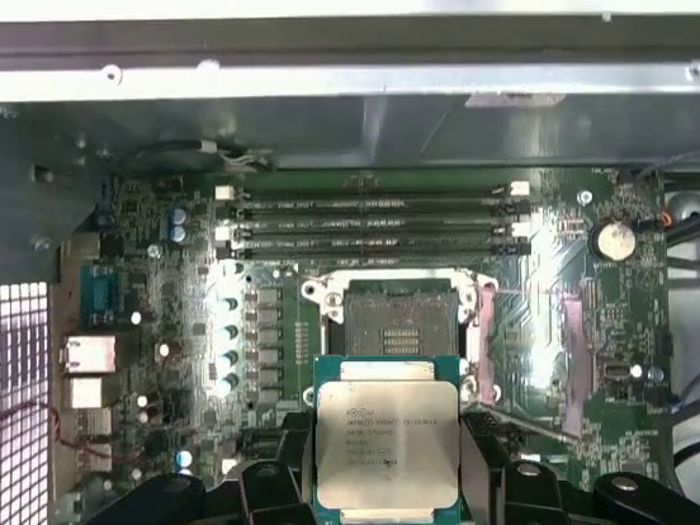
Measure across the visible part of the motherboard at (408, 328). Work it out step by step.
Actual size ≈ 30.2 cm
Opposite edges: (80, 331), (666, 326)
Apparent size = sqrt((666 - 80)^2 + (331 - 326)^2) = 586 px
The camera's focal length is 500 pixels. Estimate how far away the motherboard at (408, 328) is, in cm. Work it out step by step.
Distance = focal length * actual size / apparent size = 500 * 30.2 / 586 = 25.8 cm
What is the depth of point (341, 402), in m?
0.146
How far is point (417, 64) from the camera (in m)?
0.117
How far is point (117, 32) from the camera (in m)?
0.117
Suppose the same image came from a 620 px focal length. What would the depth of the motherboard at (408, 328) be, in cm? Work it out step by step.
Distance = focal length * actual size / apparent size = 620 * 30.2 / 586 = 32.0 cm
